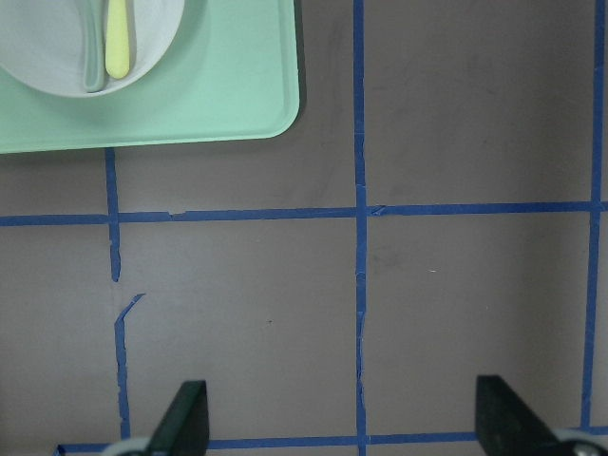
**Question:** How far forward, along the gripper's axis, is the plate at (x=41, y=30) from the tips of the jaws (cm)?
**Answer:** 27.6 cm.

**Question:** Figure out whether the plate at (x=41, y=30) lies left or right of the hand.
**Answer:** Left.

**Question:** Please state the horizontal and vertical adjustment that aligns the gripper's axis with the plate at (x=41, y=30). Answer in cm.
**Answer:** Left 26.5 cm and up 21.8 cm.

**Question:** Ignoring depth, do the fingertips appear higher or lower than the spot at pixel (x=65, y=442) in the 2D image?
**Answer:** Higher.

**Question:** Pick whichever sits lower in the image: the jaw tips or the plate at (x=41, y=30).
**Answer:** The jaw tips.

